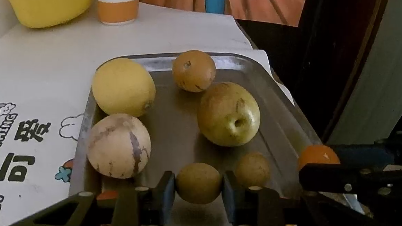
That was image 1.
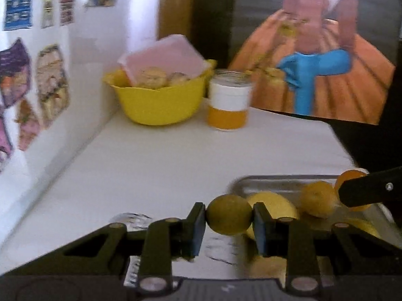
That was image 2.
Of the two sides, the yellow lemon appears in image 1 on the left.
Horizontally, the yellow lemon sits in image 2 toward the right.
